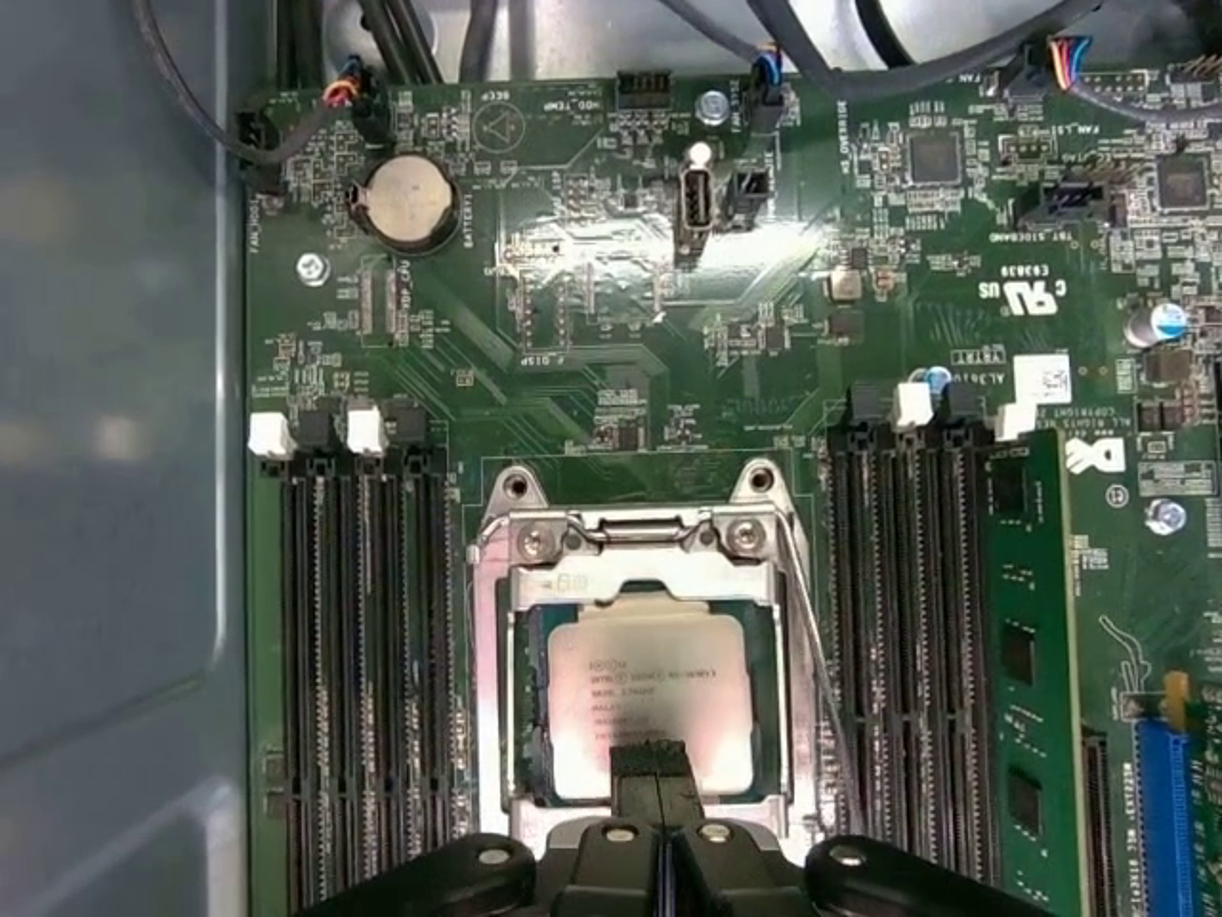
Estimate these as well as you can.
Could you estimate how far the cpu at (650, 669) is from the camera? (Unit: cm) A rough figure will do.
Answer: 16 cm
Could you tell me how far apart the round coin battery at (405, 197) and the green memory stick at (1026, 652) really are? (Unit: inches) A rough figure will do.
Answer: 6 in
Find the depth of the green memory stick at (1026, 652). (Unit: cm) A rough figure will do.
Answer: 15 cm
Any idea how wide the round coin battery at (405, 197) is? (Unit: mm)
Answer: 23 mm
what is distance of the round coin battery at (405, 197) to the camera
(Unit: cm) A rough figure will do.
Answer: 17 cm
